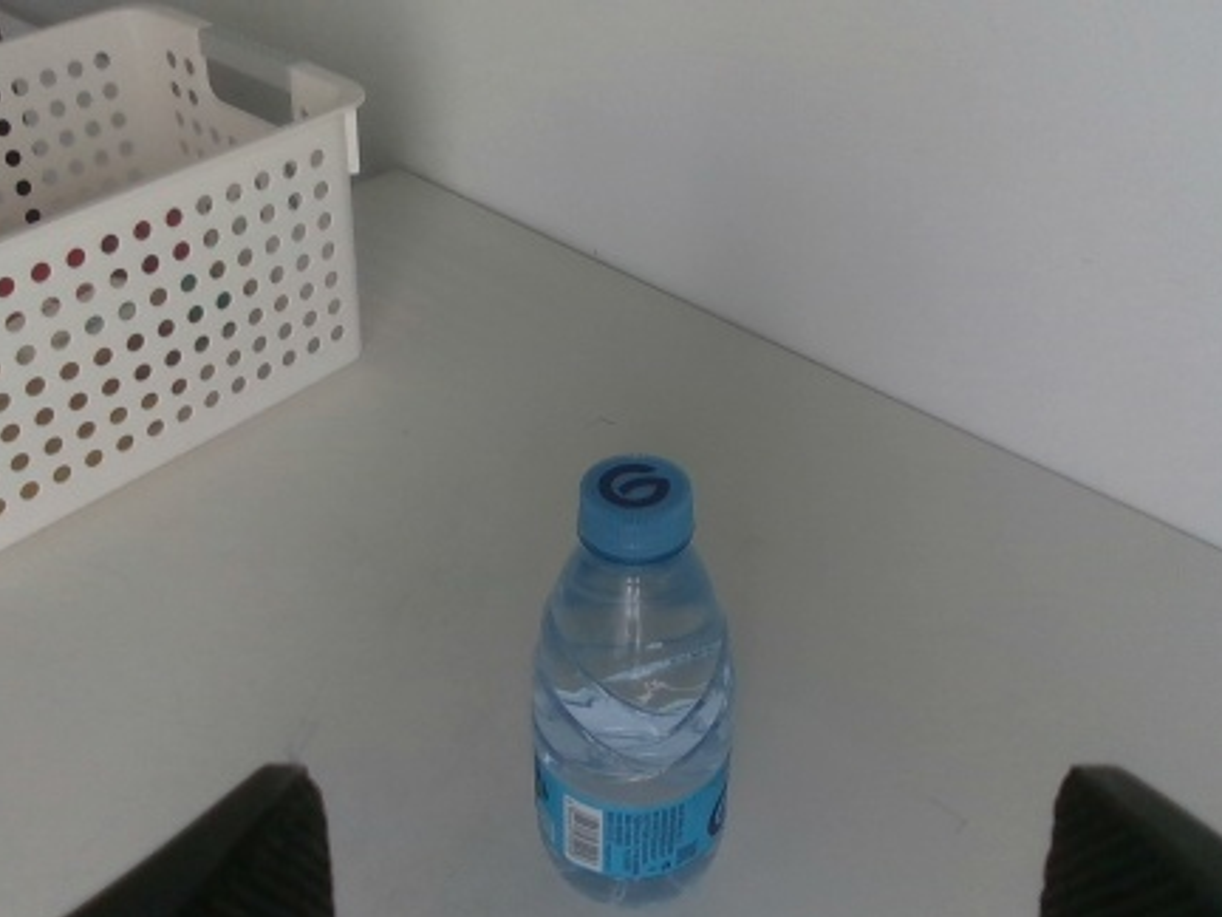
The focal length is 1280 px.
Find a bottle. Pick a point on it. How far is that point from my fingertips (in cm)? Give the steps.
Where the fingertips would meet: pixel (696, 848), depth ≈ 11.9 cm
Bottle: pixel (635, 649), depth ≈ 36.7 cm
Ahead = object depth − fingertip depth = 36.7 − 11.9 = 24.8 cm
Right of the fingertips ≈ -0.4 cm
Down from the fingertips ≈ 0.9 cm
Distance = √(ahead² + right² + down²) = √(24.8² + (-0.4)² + 0.9²) = 24.8 cm
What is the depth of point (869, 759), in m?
0.503
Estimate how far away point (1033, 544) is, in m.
0.602
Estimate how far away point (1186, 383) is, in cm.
56.0
